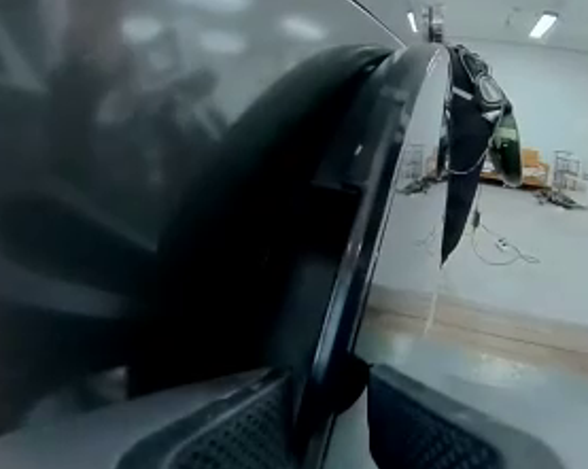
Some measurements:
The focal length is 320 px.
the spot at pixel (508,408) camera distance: 638 millimetres
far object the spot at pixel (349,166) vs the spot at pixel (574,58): The spot at pixel (574,58)
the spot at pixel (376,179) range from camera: 107 millimetres
